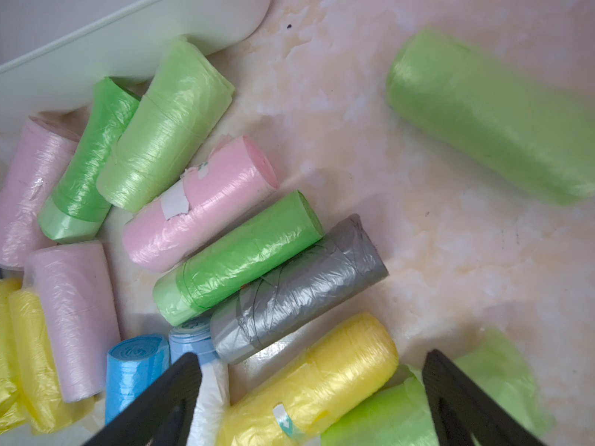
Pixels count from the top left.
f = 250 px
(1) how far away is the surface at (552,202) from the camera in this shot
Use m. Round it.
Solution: 0.16 meters
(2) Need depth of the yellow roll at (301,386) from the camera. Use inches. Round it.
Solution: 7 inches
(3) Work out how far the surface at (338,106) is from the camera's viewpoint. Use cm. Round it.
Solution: 21 centimeters
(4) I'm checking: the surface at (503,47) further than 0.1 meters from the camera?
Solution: yes
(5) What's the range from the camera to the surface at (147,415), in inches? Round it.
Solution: 3 inches
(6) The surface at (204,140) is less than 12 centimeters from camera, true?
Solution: no
